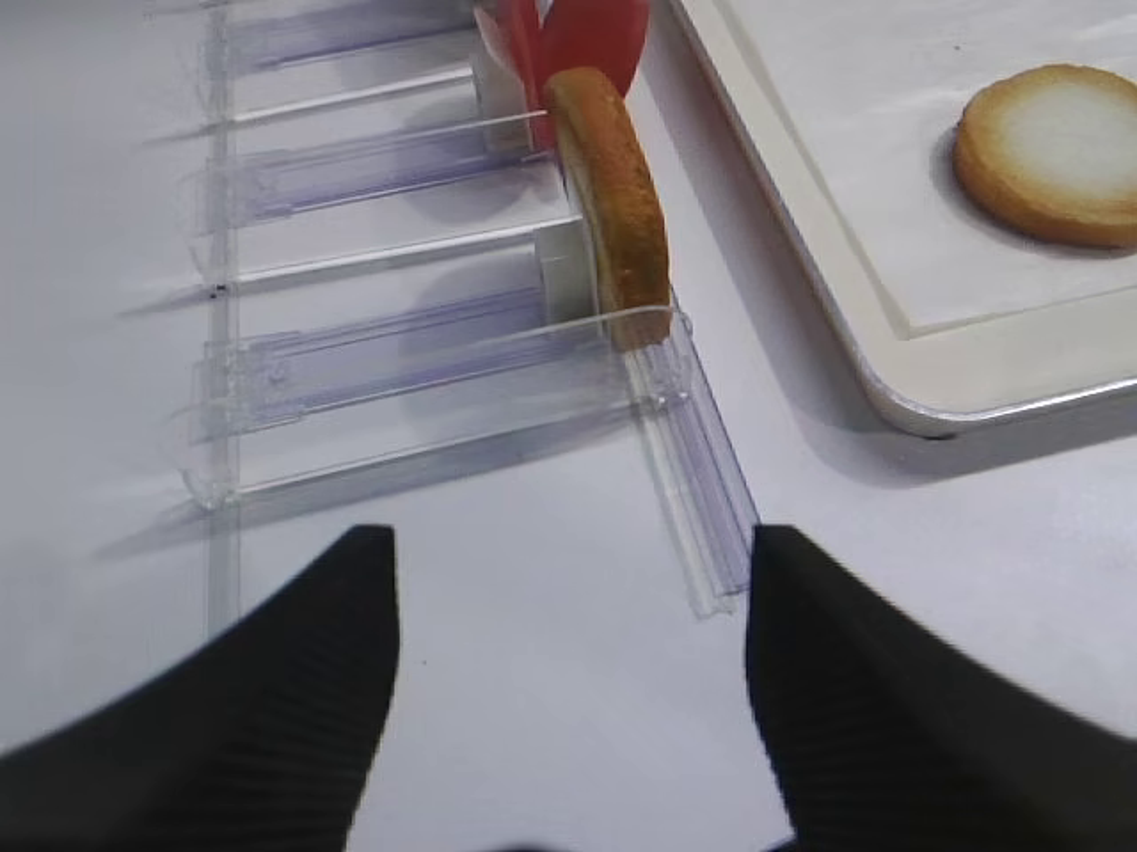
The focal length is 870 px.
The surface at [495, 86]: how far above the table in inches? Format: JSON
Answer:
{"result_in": 1.7}
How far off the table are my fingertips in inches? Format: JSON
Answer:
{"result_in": 6.3}
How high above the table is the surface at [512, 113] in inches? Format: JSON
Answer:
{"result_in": 1.1}
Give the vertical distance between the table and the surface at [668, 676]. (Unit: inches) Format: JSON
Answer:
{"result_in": 0.0}
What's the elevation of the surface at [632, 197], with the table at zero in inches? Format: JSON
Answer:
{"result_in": 3.5}
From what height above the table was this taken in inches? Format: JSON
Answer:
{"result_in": 10.9}
